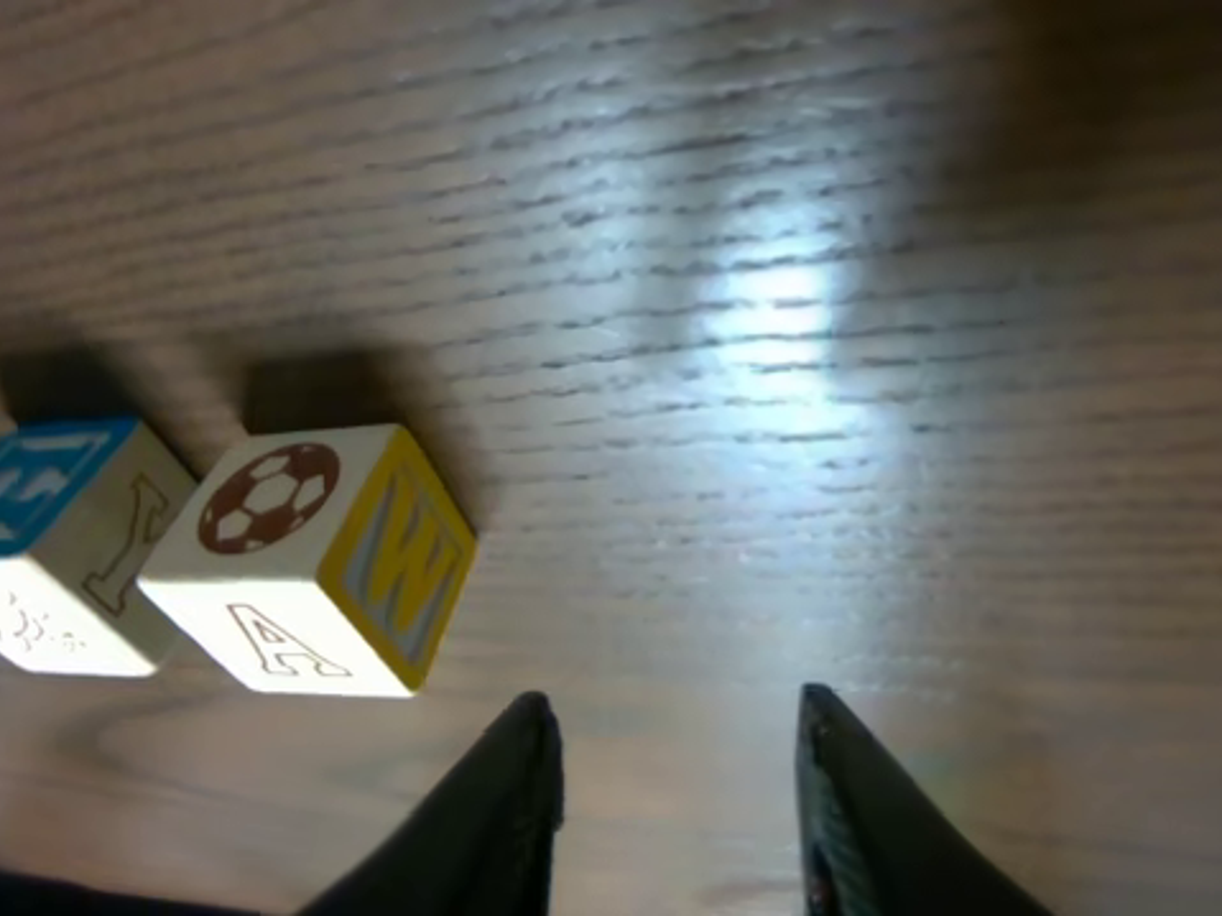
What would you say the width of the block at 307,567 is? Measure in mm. 45 mm
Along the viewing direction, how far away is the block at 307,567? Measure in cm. 10.4 cm
